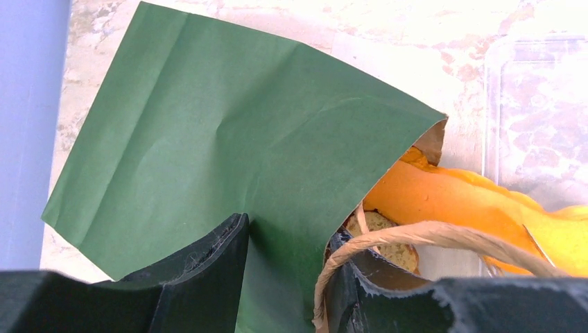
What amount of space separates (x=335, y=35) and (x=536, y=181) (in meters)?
0.25

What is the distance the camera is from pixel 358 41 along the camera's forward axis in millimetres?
323

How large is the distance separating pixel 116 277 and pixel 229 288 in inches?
6.82

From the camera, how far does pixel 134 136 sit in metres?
0.24

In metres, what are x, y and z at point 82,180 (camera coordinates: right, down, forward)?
(-0.183, 0.009, 0.249)

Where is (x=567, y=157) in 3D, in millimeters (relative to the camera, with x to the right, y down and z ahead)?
(248, -12, 271)

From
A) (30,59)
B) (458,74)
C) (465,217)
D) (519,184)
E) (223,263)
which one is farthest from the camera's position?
(30,59)

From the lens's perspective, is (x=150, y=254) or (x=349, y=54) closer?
(x=150, y=254)

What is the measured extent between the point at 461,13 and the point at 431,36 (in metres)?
0.04

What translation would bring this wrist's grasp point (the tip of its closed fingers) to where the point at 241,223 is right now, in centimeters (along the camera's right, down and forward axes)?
(-1.7, -0.1, -2.1)

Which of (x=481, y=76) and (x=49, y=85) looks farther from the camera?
(x=49, y=85)

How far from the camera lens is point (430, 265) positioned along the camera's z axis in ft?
0.94

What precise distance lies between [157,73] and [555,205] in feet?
1.21

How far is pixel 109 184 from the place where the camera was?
24.1 centimetres

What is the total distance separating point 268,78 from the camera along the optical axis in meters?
0.21

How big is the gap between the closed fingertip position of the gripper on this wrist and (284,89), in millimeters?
93

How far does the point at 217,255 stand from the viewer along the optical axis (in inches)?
3.56

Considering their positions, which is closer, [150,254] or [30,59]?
[150,254]

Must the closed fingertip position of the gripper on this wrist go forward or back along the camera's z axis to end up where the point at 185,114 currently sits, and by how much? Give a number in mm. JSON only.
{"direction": "forward", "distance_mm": 83}

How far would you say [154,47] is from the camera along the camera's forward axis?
0.25 meters

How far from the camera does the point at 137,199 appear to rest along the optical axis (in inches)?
9.12

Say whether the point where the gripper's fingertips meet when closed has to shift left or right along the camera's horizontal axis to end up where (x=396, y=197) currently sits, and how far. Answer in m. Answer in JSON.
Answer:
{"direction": "right", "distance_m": 0.089}

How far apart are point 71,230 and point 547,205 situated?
419 millimetres

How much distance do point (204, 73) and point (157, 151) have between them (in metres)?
0.07

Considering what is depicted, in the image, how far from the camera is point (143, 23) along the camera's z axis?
0.845 feet

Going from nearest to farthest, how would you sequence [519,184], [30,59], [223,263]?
[223,263] → [519,184] → [30,59]

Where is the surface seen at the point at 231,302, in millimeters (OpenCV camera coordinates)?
(-25, 49, 109)
